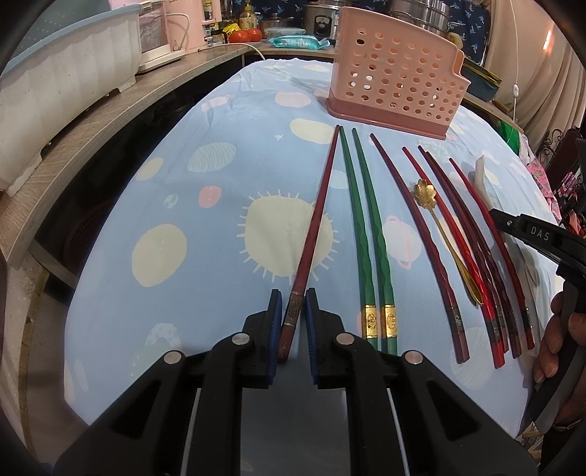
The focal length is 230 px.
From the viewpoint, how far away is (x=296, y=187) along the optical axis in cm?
17.3

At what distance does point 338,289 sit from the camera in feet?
0.423

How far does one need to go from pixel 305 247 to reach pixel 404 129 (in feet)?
0.748

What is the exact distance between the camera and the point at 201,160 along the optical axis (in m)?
0.189

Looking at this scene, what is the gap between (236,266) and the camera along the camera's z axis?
0.436ft

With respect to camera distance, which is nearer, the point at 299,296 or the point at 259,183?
the point at 299,296

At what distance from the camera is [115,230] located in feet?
0.474

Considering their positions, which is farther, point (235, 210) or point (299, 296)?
point (235, 210)

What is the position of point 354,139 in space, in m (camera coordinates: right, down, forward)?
(0.066, -0.106, 0.221)

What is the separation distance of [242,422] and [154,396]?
0.202ft

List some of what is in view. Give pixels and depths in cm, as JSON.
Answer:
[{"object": "small gold flower spoon", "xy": [426, 192], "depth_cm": 16.7}, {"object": "pink perforated utensil holder", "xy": [397, 69], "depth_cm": 18.3}, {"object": "dark red chopstick", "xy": [318, 219], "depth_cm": 15.6}, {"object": "blue patterned tablecloth", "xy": [205, 154], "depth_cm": 19.4}]

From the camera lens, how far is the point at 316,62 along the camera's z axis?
1.429ft

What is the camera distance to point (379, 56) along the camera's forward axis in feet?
0.572

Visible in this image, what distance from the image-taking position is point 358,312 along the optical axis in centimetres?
12.1

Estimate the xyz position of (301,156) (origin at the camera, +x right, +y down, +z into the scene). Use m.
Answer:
(0.007, -0.074, 0.196)

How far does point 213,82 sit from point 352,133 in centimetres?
37.4

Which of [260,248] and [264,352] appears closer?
[264,352]

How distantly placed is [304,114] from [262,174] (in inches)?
4.95
